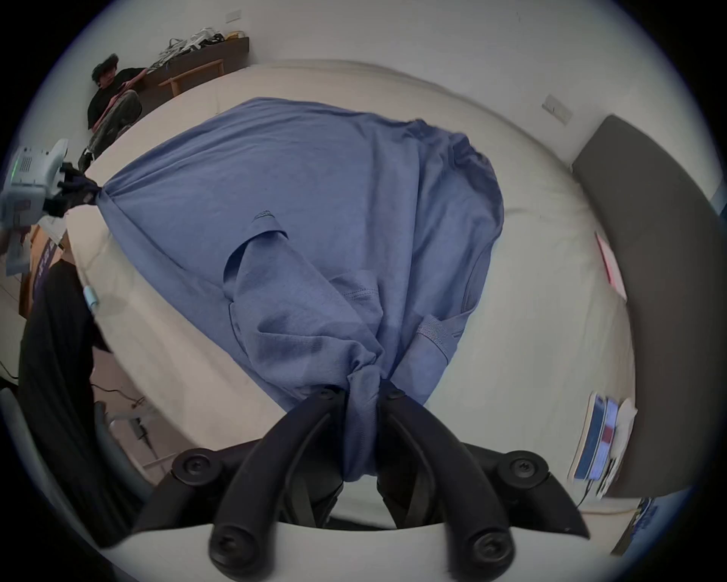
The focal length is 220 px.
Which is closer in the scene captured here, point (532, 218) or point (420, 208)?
point (420, 208)

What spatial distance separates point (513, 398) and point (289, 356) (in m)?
0.234

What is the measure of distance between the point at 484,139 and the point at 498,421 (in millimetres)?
662

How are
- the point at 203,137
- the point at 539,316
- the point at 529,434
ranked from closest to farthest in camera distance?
the point at 529,434, the point at 539,316, the point at 203,137

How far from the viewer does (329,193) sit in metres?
0.243

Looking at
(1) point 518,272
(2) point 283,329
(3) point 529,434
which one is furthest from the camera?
(1) point 518,272

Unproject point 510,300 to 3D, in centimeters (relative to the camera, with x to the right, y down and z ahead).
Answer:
(18.2, 1.2, 22.7)

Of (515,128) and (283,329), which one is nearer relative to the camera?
(283,329)

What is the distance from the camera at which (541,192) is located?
387mm

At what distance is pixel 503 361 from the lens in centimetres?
19.5

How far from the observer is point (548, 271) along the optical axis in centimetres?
26.5

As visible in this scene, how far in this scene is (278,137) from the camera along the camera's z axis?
0.287m

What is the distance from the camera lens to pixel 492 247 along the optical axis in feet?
0.817

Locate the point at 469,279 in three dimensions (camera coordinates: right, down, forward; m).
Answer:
(0.115, -0.013, 0.216)

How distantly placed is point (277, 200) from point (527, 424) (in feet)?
1.310

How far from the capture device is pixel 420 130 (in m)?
0.324

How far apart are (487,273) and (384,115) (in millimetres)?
427

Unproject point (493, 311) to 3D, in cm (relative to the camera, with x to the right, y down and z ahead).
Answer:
(14.9, 2.3, 21.7)

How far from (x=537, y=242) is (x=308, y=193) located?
0.375 m

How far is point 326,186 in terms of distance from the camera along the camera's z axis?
0.813 ft

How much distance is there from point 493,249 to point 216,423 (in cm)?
37.1

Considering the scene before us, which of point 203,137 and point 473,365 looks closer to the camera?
point 473,365

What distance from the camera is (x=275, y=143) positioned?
27.9 centimetres
